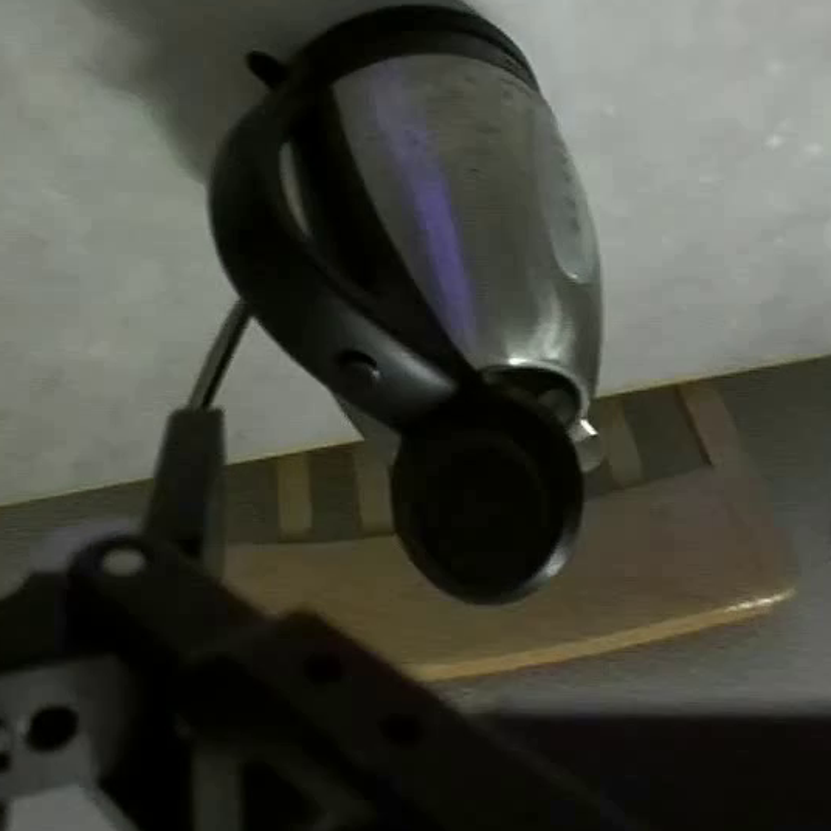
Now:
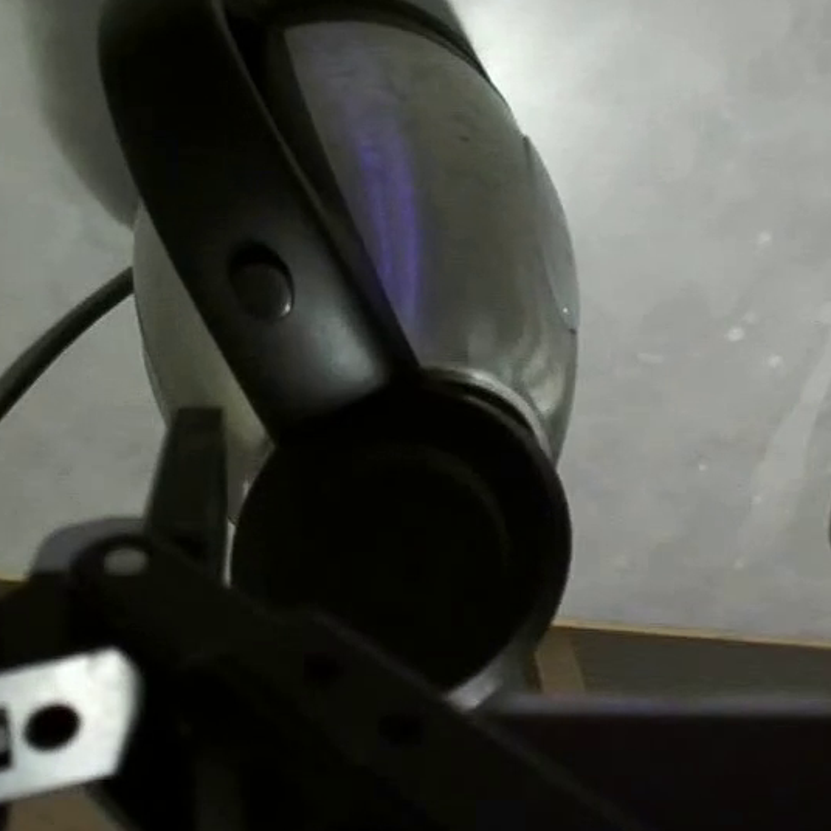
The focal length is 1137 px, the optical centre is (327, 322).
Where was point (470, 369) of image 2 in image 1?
[509, 359]
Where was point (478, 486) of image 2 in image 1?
[521, 450]
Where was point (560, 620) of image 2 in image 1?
[698, 374]
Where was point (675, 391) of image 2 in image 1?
[736, 194]
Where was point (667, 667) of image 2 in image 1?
[798, 384]
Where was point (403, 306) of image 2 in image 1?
[454, 327]
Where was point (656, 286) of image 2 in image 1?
[693, 127]
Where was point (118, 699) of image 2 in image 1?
moved
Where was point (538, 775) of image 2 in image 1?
on the gripper
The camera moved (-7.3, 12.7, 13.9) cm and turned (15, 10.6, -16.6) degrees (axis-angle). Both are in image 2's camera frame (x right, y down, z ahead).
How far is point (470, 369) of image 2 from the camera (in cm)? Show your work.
Match in image 1: (509, 359)
Lens distortion: small
Without the rotation = (509, 359) rotated by (-15, -10.6, 16.6) degrees = (239, 684)
Shift in y = 684 − 369 = 315 px
Pixels from centre = 684 − 322 = 362 px
Depth = (focal length × move down − pixels from centre × move ahead) / shift = (1137 × 12.7 − 362 × 13.9) / 315 = (14439.9 − 5031.8) / 315 = 9408.1 / 315 = 29.9 cm
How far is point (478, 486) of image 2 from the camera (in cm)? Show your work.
Match in image 1: (521, 450)
Lens distortion: small
Without the rotation = (521, 450) rotated by (-15, -10.6, 16.6) degrees = (225, 785)
Shift in y = 785 − 486 = 299 px
Pixels from centre = 785 − 322 = 463 px
Depth = (focal length × move down − pixels from centre × move ahead) / shift = (1137 × 12.7 − 463 × 13.9) / 299 = (14439.9 − 6435.7) / 299 = 8004.2 / 299 = 26.8 cm
